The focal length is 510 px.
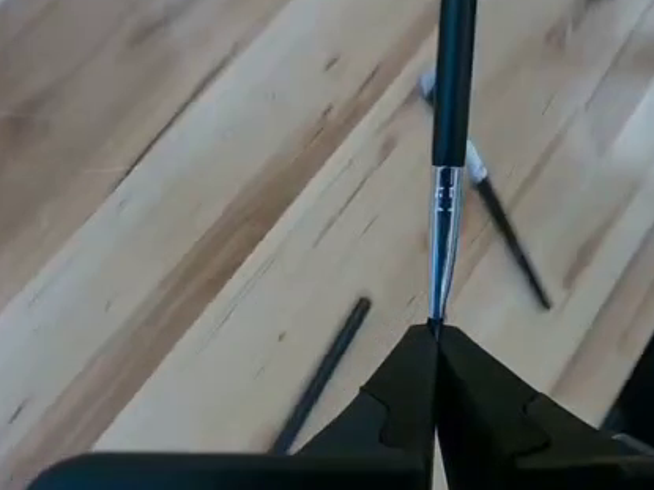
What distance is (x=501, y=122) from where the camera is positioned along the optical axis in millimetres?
221

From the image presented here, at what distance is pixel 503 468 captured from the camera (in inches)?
2.33

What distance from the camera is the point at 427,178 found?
0.206 meters

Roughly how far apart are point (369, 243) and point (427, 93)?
0.062 metres

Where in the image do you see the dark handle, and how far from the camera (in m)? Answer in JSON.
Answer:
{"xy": [454, 71], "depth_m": 0.087}

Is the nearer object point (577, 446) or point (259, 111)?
point (577, 446)

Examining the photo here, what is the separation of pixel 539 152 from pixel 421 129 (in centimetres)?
8.0

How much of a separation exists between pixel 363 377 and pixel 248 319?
0.063 meters

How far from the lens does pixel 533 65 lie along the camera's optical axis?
0.735 feet

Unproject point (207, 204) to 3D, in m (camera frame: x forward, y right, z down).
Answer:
(0.161, -0.036, -0.012)

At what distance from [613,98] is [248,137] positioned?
0.213 meters

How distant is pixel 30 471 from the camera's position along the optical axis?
0.153 meters

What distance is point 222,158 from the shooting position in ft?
0.527

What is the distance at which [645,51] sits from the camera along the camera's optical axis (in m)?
0.270

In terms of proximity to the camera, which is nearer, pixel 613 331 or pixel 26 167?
pixel 26 167

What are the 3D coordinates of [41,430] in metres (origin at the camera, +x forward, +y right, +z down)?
(0.152, -0.079, 0.052)

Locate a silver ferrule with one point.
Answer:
(445, 227)

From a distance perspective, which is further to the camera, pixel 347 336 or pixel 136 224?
pixel 347 336

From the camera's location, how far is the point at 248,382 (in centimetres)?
18.4
